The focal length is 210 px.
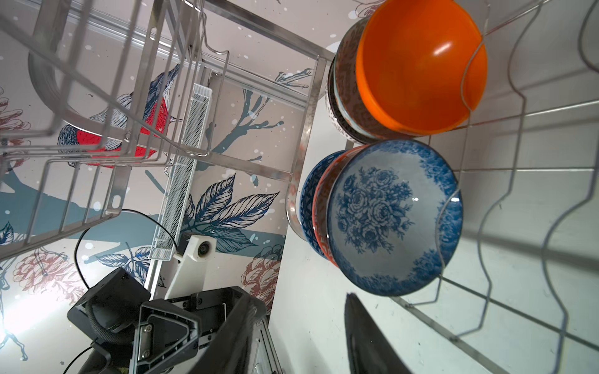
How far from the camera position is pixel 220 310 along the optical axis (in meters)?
0.31

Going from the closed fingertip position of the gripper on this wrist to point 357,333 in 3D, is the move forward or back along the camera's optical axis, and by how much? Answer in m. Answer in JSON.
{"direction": "back", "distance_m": 0.020}

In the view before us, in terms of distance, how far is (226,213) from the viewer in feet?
2.30

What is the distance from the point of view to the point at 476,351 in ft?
0.59

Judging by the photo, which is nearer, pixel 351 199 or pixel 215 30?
pixel 351 199

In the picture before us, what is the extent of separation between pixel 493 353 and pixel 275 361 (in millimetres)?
551

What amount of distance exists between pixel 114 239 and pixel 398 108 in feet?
2.53

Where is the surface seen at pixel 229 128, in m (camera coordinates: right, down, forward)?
(-0.230, -0.172, 0.701)

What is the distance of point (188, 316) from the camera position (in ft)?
0.69

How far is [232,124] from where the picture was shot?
705mm

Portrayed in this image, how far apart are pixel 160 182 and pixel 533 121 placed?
0.77 m

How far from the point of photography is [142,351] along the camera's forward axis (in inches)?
8.27

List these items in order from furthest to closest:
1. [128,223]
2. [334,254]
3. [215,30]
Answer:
[128,223]
[215,30]
[334,254]

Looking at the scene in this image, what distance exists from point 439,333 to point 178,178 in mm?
662

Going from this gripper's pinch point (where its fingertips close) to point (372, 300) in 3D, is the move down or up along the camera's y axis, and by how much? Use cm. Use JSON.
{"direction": "down", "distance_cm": 10.6}

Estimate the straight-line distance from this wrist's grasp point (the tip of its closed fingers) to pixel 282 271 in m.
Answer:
0.61

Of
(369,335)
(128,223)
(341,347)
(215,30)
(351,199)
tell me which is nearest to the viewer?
(369,335)

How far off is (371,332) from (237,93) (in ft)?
2.48

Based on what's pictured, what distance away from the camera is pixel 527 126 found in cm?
18.0

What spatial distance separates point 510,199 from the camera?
0.18 m

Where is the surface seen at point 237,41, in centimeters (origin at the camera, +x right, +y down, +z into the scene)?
(-16.5, -35.9, 56.6)

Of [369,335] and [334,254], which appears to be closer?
[369,335]

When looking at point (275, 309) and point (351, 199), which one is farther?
point (275, 309)

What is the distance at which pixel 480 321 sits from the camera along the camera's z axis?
18.3 cm

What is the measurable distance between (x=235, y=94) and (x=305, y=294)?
0.61 m

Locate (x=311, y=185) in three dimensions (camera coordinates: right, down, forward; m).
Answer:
(0.013, 0.002, 0.210)

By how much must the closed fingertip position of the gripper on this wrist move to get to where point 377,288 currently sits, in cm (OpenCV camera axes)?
(6.4, 2.8, 7.4)
